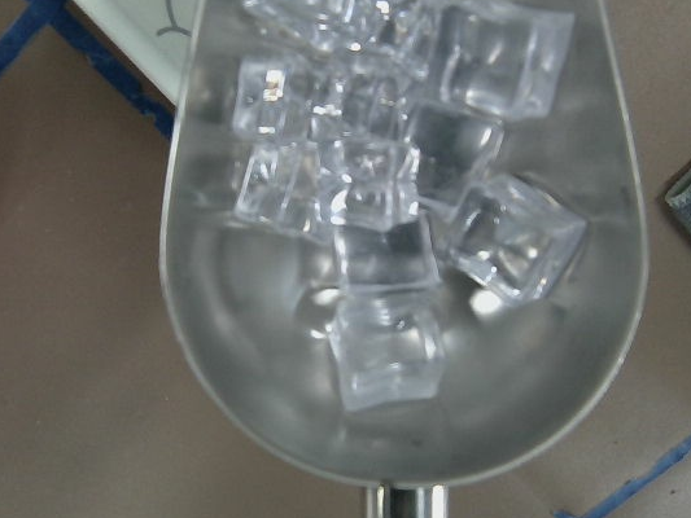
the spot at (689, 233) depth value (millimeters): 306
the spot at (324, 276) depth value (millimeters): 135
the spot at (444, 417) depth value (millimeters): 120
